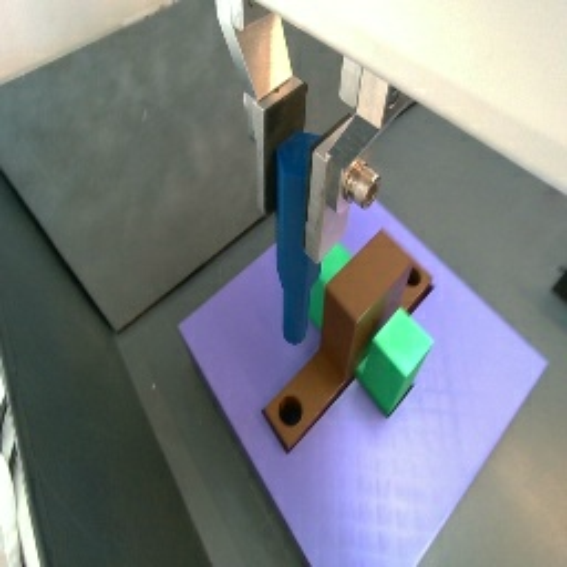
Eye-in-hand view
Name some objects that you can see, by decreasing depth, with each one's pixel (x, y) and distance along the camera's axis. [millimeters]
- green plastic block: [335, 260], 279 mm
- purple square board: [362, 486], 253 mm
- green plastic block: [390, 366], 243 mm
- brown plastic bracket: [382, 277], 238 mm

